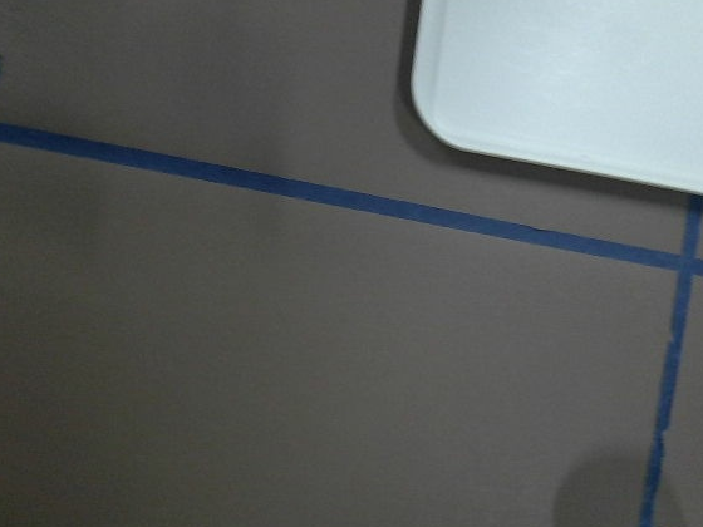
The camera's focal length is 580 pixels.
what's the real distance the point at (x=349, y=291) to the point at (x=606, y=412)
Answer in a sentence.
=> The distance is about 0.169 metres.
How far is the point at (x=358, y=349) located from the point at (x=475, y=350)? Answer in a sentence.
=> I'd say 0.068 metres.
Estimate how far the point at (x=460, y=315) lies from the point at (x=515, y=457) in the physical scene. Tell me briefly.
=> Looks like 0.090 metres.
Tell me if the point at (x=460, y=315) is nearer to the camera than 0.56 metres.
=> yep
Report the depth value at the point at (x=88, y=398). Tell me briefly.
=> About 0.314 metres from the camera.
